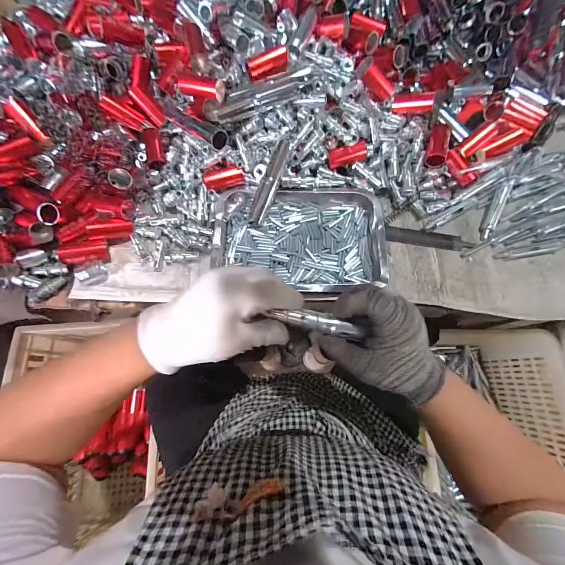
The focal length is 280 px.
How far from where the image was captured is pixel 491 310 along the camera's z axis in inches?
16.41

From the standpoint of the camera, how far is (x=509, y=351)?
0.83 metres

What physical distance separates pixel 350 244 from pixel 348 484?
315 mm

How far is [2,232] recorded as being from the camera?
1.383 feet

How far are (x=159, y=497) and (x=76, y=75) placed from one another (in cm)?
62.7

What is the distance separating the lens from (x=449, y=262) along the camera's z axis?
44.1 cm

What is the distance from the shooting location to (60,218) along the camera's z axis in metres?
0.41

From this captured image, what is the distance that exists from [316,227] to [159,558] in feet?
1.32

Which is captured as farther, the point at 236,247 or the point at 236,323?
the point at 236,247

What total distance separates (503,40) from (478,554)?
2.605ft

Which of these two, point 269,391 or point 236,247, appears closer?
point 236,247

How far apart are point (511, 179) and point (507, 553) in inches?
19.49

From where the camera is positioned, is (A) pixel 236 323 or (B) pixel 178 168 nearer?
(A) pixel 236 323

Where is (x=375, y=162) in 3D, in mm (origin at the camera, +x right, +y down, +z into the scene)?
(154, -198, 465)

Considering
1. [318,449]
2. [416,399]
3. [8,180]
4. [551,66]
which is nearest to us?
[416,399]

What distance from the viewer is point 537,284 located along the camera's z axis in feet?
1.41

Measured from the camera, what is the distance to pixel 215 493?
22.9 cm

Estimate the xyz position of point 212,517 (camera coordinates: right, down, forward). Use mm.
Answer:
(-51, 172, 207)

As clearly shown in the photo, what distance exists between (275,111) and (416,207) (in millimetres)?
271

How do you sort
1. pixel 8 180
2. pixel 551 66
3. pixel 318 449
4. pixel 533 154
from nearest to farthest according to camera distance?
pixel 318 449 < pixel 8 180 < pixel 533 154 < pixel 551 66

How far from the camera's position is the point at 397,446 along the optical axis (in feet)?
1.51

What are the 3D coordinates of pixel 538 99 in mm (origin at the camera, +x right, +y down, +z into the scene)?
(482, -345, 526)

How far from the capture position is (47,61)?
0.47 metres
